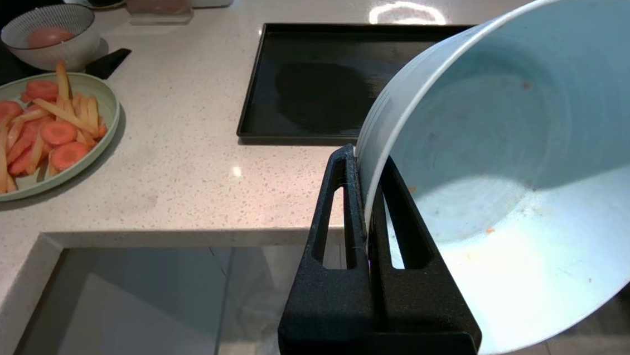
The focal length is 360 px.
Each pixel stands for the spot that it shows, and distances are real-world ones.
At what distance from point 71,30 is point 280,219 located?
42.3 centimetres

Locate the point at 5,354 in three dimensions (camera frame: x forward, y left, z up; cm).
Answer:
(33.0, 27.3, -15.6)

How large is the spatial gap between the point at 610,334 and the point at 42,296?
134.6cm

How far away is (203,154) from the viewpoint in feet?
1.391

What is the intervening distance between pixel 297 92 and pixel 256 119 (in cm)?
6.9

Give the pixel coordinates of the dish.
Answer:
(528,166)

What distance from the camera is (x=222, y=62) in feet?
1.732

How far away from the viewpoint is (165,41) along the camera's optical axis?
56.4 cm

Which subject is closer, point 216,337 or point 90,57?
point 90,57

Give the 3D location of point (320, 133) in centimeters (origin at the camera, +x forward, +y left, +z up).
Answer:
(41.9, -0.7, 5.1)

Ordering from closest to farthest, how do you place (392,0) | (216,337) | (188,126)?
1. (188,126)
2. (392,0)
3. (216,337)

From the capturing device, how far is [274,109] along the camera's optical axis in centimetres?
45.7

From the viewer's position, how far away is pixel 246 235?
37.2 cm

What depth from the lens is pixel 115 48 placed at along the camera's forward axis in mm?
553

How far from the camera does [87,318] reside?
456mm

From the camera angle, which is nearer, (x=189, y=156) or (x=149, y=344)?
(x=189, y=156)

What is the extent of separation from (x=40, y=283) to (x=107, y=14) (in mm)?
457

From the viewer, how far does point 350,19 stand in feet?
1.936
